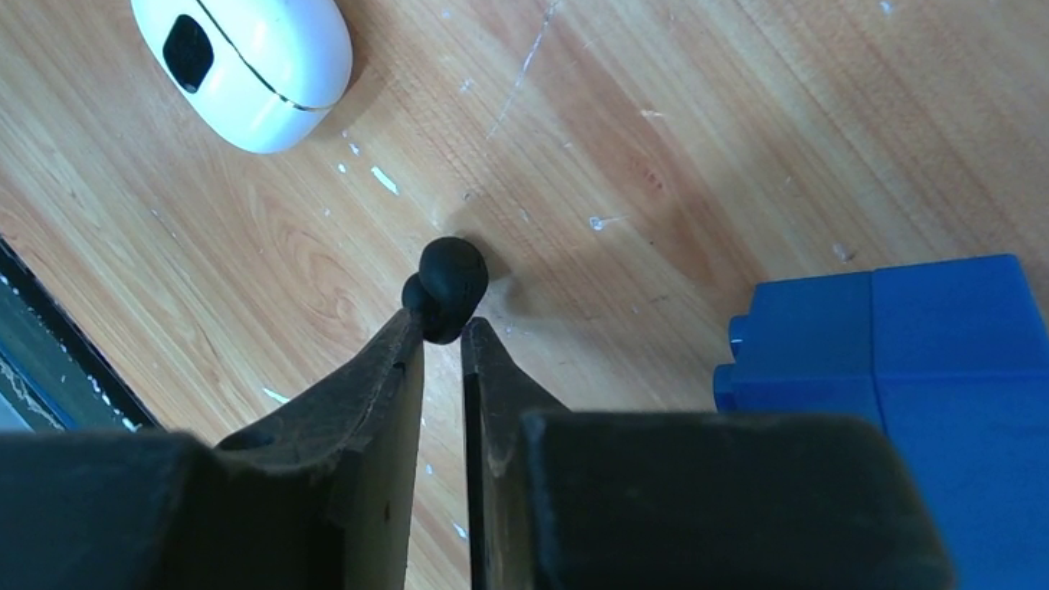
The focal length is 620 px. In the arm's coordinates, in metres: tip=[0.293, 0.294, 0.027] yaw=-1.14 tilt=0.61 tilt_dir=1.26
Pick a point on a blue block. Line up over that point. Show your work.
Blue block: pixel (914, 351)
Going straight down, the gripper lands at: (441, 323)
Gap right in the picture ≈ 0.086 m
Gap up in the picture ≈ 0.032 m (as if seen from straight overhead; perspective puts the point's pixel below the landing spot)
Picture right, in the arm's axes = (cos(yaw), sin(yaw)) = (cos(-1.14), sin(-1.14)) = (0.418, -0.909)
Picture up, in the arm's axes = (-sin(yaw), cos(yaw)) = (0.909, 0.418)
Move = gap right · picture right + gap up · picture up = 0.086 · (0.418, -0.909) + 0.032 · (0.909, 0.418) = (0.065, -0.065) m
Goal = tip + move = (0.293, 0.294) + (0.065, -0.065) = (0.358, 0.229) m
Distance to move = √(0.065² + (-0.065)²) = 0.092 m
Lined up to begin with (within 0.02 m)? 0.092 ≥ 0.02, so no
